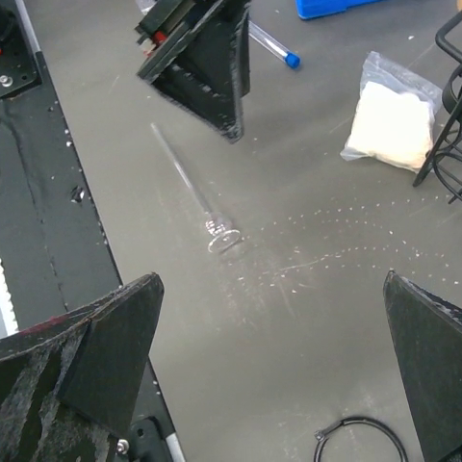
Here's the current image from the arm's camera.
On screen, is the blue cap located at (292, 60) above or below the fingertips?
above

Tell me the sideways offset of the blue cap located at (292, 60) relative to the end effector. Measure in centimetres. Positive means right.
1.6

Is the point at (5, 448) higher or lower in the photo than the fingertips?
lower

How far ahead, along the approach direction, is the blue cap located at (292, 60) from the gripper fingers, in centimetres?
33.8

